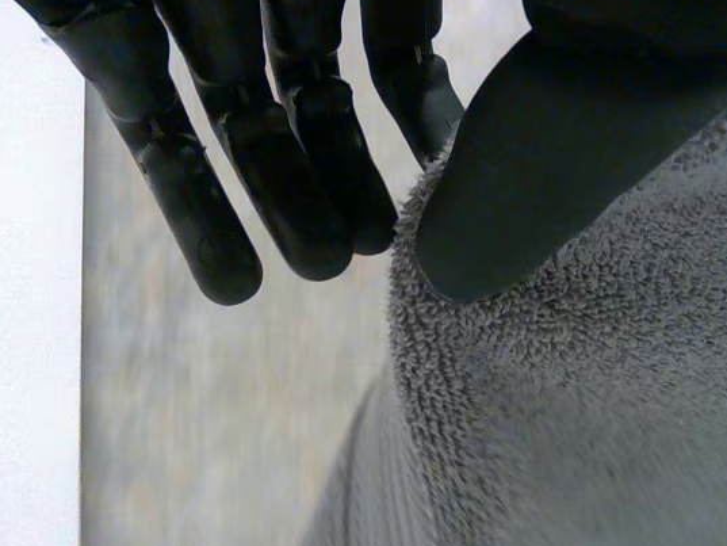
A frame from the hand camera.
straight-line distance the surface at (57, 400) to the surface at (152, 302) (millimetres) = 138
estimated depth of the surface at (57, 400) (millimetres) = 556
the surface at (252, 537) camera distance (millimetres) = 582
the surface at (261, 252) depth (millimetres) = 611
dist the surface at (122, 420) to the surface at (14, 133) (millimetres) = 320
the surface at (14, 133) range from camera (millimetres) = 533
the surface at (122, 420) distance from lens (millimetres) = 602
